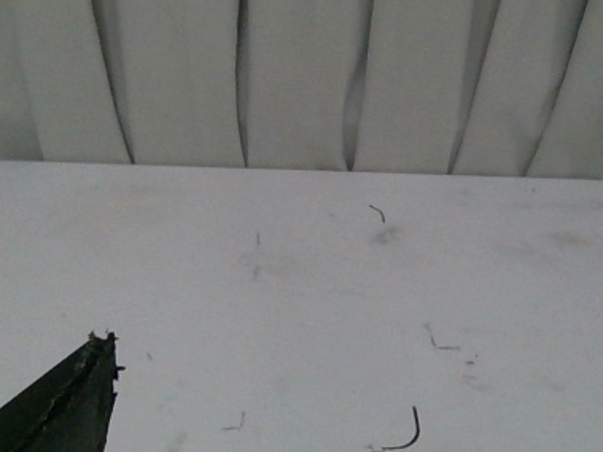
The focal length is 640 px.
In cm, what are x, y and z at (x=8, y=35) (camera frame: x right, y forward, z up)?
(-28.6, 61.7, 18.6)

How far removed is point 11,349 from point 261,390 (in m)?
0.19

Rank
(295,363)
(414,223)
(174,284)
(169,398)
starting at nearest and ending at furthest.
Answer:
(169,398), (295,363), (174,284), (414,223)

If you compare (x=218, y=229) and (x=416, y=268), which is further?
(x=218, y=229)

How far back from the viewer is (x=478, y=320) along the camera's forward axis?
0.50m

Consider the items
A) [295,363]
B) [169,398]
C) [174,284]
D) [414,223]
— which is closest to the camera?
[169,398]

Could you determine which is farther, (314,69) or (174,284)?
(314,69)

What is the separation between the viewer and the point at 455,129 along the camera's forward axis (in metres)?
0.67

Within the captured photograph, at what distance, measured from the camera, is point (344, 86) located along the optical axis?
0.64 meters

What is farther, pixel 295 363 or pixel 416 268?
pixel 416 268

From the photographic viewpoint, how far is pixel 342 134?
26.48 inches

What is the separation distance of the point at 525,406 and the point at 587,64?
0.35 metres

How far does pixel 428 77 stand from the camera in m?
0.62

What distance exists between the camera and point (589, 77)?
0.61 m

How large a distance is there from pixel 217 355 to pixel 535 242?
0.32 metres

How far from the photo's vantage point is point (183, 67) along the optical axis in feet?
2.04

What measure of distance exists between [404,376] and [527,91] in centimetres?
34.2

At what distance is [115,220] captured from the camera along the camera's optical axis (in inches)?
24.02

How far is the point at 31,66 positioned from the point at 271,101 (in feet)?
0.78

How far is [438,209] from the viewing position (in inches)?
25.36

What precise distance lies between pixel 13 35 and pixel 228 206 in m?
0.27

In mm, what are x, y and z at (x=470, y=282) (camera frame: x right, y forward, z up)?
(145, 544, -48)

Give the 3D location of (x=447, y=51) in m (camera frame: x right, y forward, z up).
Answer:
(0.140, 0.602, 0.167)
